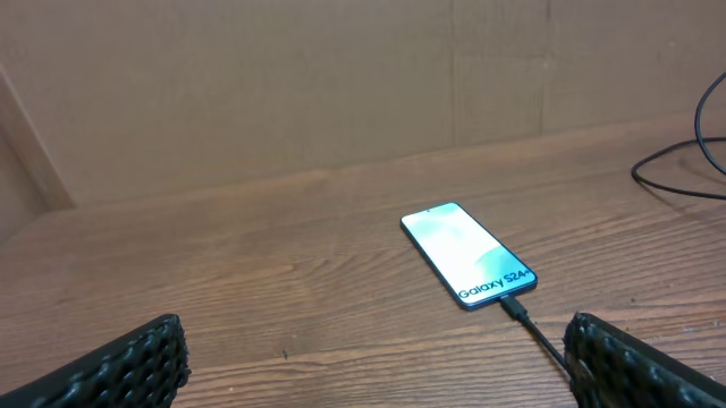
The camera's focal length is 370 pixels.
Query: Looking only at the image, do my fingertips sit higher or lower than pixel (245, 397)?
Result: Higher.
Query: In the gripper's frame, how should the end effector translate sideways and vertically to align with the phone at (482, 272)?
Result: 10.9 centimetres right, 13.3 centimetres down.
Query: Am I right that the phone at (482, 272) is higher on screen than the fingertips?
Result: Yes.
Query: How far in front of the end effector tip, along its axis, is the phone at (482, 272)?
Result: Approx. 20.6 centimetres.
